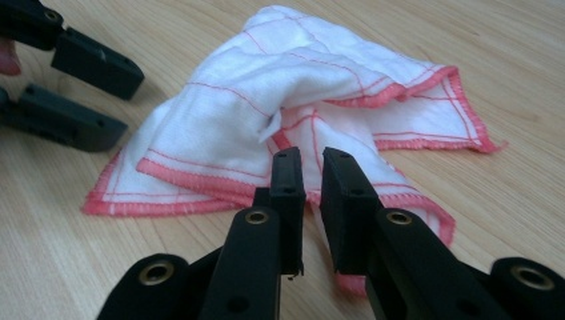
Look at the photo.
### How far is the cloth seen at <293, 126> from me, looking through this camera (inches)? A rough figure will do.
6 inches

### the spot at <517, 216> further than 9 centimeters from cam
yes

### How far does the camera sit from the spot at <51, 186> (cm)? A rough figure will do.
15 centimeters

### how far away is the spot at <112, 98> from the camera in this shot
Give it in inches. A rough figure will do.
7 inches

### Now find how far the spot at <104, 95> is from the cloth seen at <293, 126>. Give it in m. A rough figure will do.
0.13 meters

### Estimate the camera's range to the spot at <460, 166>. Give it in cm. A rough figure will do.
17 centimeters

